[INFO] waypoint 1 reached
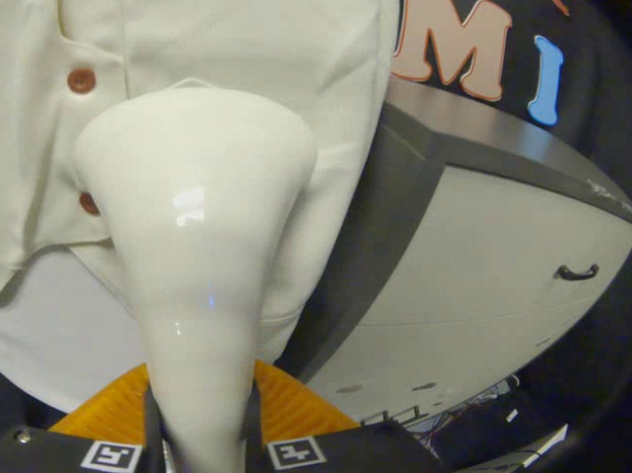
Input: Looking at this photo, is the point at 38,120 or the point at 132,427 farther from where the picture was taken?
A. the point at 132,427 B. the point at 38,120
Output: B.
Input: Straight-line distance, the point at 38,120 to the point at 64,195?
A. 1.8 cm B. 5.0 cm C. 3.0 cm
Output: B.
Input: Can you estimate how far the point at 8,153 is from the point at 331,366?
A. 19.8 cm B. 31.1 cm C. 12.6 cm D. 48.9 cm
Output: B.
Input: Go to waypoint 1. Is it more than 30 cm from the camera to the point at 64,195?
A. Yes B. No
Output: B.
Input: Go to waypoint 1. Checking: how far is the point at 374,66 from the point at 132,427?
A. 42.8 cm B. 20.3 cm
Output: B.
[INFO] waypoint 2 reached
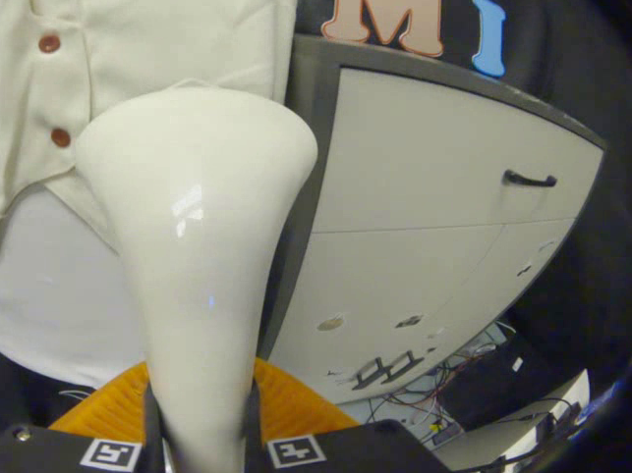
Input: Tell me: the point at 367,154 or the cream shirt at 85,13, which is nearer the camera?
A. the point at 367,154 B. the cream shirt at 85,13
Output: B.
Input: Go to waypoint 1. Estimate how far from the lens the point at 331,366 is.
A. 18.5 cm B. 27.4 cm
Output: B.
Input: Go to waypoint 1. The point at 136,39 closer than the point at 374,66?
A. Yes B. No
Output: A.
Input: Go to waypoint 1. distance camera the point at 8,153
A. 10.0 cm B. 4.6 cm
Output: A.
